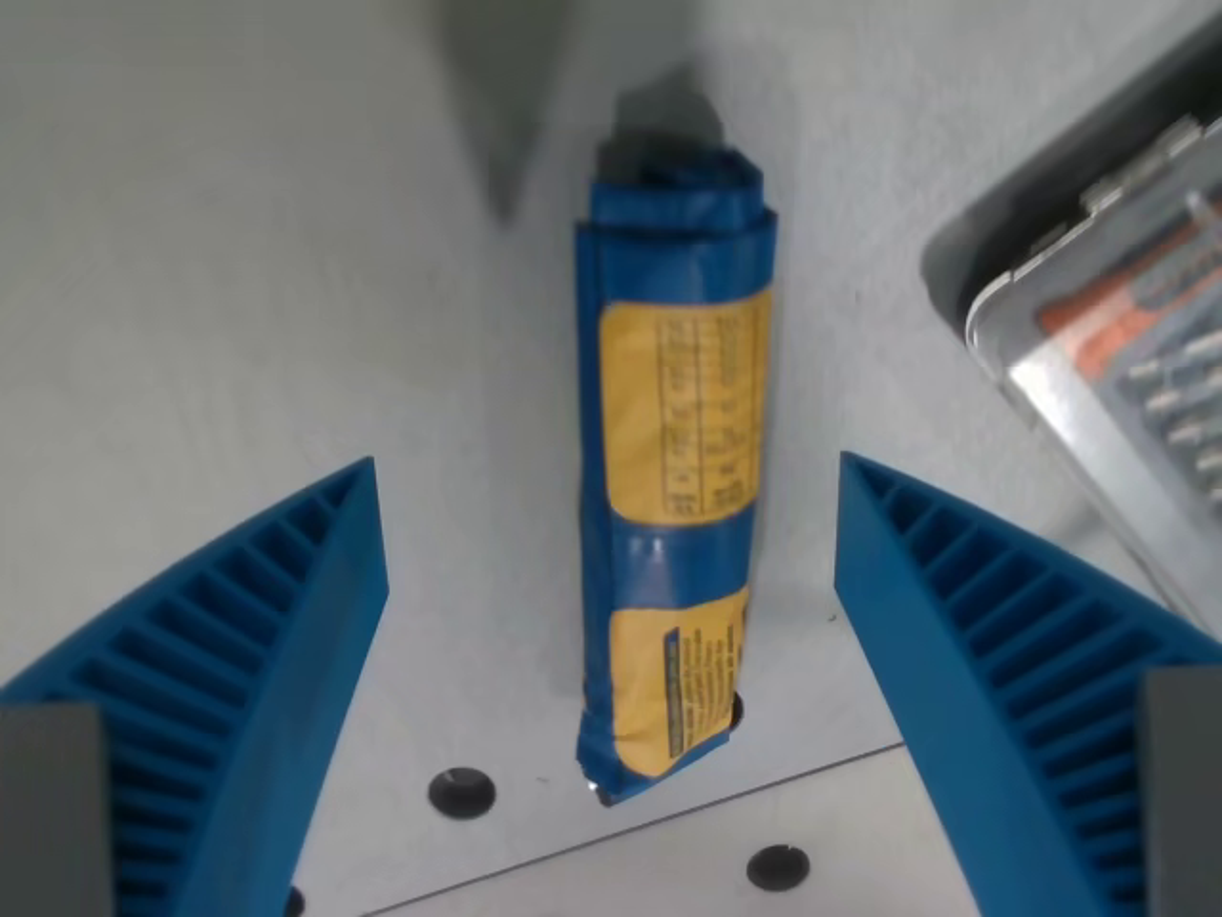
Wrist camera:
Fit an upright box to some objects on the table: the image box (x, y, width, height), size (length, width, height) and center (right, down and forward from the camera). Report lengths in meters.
1. blue yellow snack package: [577, 149, 200, 653], [0.145, 0.037, 0.031], [0.012, 0.007, 0.253] m

